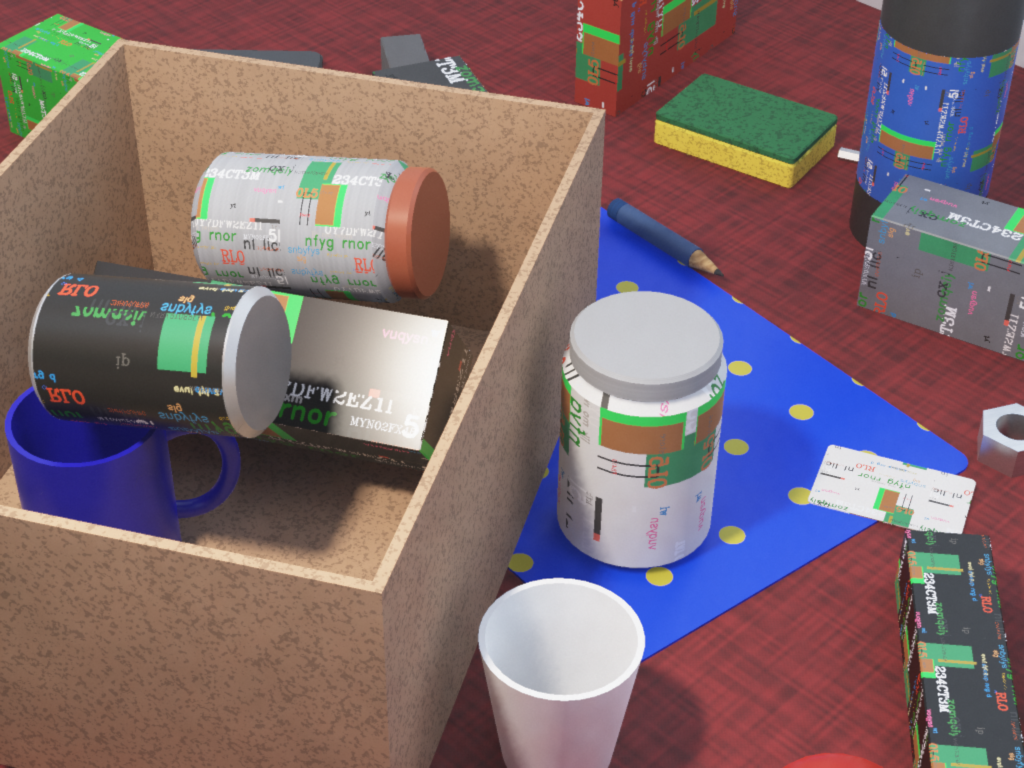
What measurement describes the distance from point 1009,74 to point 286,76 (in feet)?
1.491

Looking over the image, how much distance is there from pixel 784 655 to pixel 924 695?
0.092 meters

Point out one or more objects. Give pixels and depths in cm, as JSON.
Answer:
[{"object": "can", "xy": [161, 354], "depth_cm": 85.1}, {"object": "cup", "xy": [559, 659], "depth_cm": 88.0}]

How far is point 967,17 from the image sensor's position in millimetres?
1093

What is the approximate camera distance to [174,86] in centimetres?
108.6

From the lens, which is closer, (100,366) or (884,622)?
(100,366)

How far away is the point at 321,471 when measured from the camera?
1030mm

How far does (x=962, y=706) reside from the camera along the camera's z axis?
85.0cm

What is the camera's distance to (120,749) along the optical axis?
83.2cm

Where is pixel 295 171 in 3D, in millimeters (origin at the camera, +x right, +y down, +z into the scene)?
(-118, -116, 984)

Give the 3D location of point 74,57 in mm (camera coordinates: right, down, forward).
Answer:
(-309, -230, 1271)

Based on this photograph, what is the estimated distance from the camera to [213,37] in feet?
4.750

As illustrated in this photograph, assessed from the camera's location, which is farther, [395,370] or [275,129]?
[275,129]

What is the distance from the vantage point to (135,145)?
1.118m

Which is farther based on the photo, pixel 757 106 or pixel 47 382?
pixel 757 106

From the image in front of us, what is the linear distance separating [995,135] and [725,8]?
0.333 meters

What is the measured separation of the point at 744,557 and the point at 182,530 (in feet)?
1.011

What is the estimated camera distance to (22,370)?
1024mm
